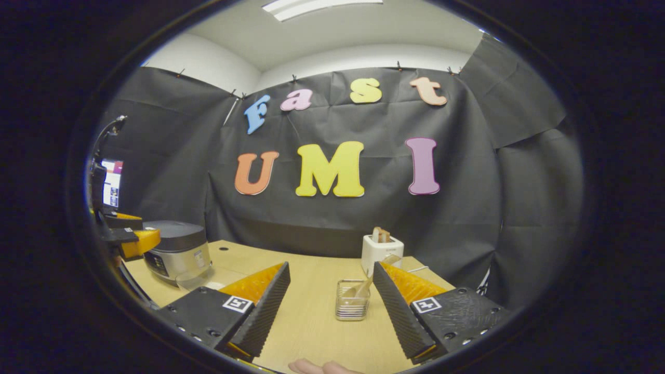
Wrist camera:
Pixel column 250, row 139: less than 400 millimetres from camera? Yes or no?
no

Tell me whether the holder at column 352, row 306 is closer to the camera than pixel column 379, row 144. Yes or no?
yes

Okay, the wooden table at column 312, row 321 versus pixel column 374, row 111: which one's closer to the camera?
the wooden table at column 312, row 321

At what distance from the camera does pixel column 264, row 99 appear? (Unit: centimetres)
101.4 centimetres

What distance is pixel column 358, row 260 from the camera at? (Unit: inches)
29.4 inches

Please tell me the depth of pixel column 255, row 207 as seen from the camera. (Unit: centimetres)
90.3 centimetres

